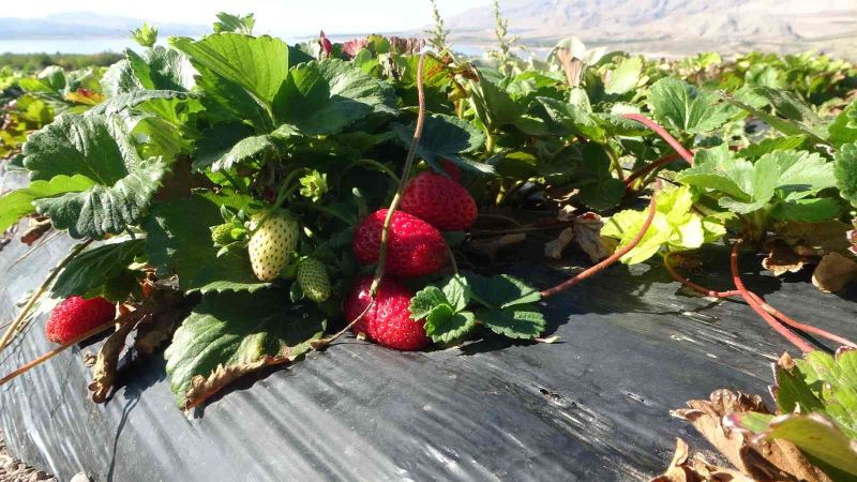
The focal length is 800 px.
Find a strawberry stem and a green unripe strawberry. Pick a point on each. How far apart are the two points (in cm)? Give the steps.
Strawberry stem: pixel (402, 180), depth ≈ 34.6 cm
Green unripe strawberry: pixel (271, 244), depth ≈ 33.4 cm
Offset in the image plane ≈ 6.1 cm
Depth offset = 34.6 - 33.4 = 1.2 cm
Total distance = sqrt(offset in the image plane^2 + depth offset^2) = sqrt(6.1^2 + 1.2^2) = 6.2 cm
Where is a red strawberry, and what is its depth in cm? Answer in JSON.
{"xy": [401, 244], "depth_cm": 33.7}
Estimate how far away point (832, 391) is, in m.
0.24
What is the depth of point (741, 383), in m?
0.29
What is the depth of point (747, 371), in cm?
29.3
